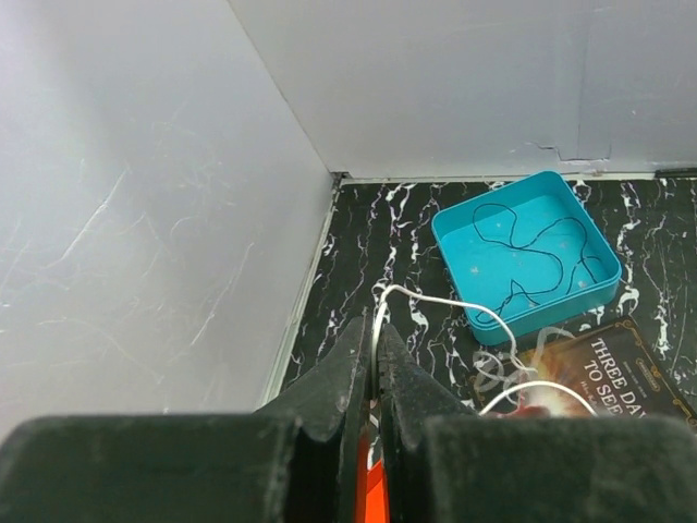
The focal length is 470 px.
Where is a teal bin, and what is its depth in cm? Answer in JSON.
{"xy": [529, 256], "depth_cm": 63.1}
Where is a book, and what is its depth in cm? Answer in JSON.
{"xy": [599, 362], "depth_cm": 53.4}
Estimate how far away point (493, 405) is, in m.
0.545
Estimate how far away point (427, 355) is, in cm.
60.8
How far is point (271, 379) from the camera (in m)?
0.660
